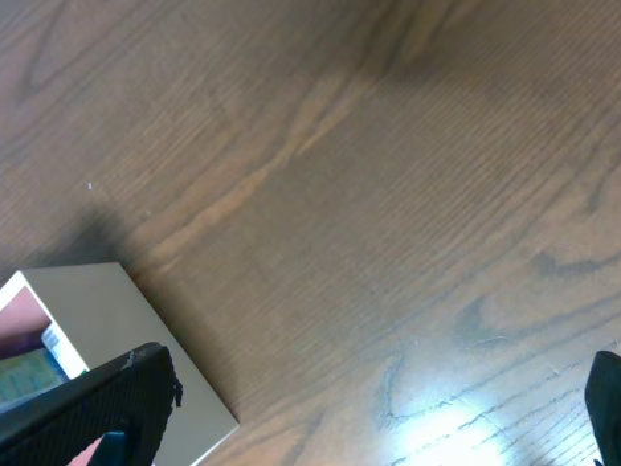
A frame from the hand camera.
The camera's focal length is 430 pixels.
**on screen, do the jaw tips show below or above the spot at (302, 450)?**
above

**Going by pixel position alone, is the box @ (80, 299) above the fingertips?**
yes

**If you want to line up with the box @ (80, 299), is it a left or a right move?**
left

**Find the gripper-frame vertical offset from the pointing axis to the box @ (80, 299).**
0.119 metres down

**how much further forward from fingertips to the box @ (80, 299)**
0.204 metres

